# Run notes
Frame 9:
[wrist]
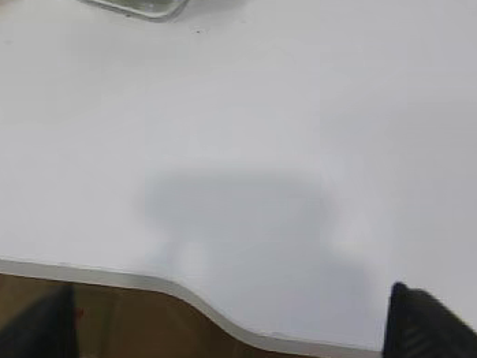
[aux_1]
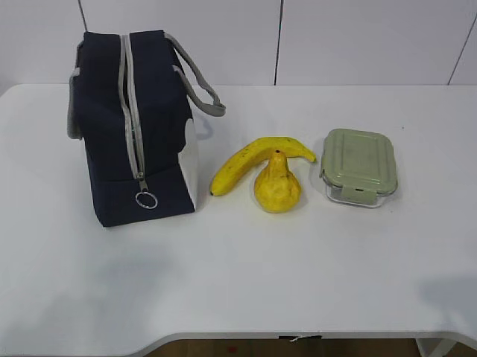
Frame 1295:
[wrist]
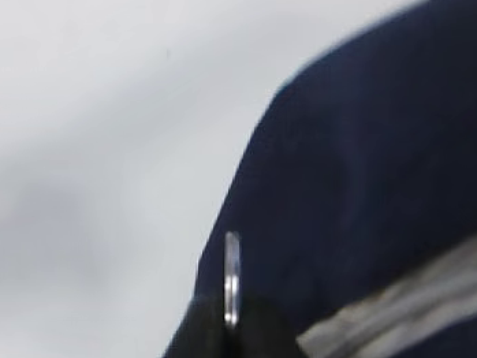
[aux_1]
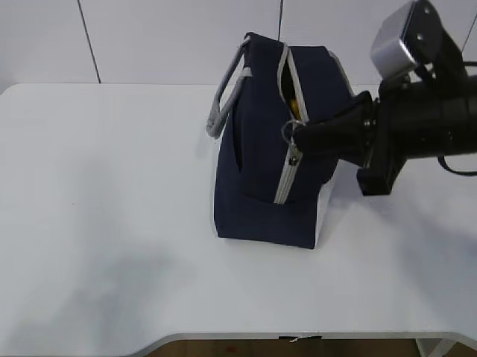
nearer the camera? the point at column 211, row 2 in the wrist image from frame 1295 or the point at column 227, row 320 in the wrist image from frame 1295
The point at column 227, row 320 in the wrist image from frame 1295
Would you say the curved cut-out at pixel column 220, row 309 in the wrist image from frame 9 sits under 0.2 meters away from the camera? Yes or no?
No
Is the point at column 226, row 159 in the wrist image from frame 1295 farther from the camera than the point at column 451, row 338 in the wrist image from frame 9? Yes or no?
Yes
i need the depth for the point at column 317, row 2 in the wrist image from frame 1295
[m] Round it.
0.55 meters
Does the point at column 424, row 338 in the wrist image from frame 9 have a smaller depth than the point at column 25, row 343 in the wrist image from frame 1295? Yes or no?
Yes
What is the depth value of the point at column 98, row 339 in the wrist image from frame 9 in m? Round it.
1.12 meters
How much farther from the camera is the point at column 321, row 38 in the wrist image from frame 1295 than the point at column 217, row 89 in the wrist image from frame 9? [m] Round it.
0.11 meters
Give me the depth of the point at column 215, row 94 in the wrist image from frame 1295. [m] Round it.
0.47 meters
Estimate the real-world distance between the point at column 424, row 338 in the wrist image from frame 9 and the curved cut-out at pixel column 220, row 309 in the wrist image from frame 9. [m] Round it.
0.23 meters
